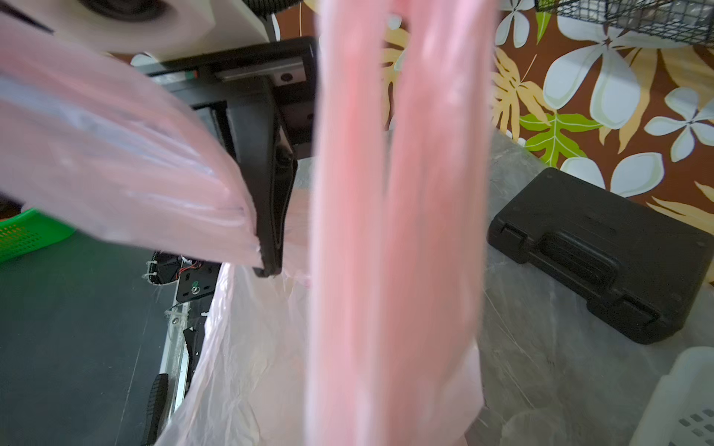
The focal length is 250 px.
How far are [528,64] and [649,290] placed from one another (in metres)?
0.504

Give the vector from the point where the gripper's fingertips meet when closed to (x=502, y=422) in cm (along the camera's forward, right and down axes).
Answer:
(20.1, 17.4, 17.0)

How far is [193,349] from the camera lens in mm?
386

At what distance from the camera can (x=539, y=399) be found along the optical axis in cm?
30.6

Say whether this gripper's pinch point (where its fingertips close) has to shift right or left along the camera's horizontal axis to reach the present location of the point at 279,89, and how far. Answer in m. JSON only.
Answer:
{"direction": "left", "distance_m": 0.042}

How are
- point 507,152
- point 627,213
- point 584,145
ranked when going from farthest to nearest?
point 507,152, point 584,145, point 627,213

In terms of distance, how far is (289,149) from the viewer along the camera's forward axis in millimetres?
152

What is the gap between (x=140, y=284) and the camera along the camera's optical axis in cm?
47.0

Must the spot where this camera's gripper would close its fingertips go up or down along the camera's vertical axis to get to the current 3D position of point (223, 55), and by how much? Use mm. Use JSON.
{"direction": "up", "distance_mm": 126}

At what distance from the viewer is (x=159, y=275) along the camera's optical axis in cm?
47.4

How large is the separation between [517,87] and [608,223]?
404 millimetres

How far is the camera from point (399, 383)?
0.388 ft

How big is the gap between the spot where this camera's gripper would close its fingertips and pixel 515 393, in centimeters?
33.1

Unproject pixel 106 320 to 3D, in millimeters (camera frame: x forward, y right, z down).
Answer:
(430, -429, 158)

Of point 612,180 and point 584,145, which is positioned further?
point 584,145

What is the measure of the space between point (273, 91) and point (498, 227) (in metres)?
0.402

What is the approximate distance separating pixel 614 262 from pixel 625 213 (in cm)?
10.2

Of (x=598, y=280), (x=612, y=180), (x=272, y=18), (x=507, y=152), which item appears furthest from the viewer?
(x=507, y=152)

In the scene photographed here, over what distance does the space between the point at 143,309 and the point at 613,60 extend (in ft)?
3.000

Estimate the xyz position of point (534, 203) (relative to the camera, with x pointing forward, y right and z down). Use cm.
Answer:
(42.0, 30.0, -3.0)

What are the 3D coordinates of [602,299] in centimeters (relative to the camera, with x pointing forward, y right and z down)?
(33.4, 33.0, 9.5)

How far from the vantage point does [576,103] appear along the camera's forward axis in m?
0.507

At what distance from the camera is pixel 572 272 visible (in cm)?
36.0

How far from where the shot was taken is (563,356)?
13.08 inches

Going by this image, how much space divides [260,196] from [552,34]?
696 mm

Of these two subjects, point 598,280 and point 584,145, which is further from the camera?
point 584,145

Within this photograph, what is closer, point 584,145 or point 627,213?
point 627,213
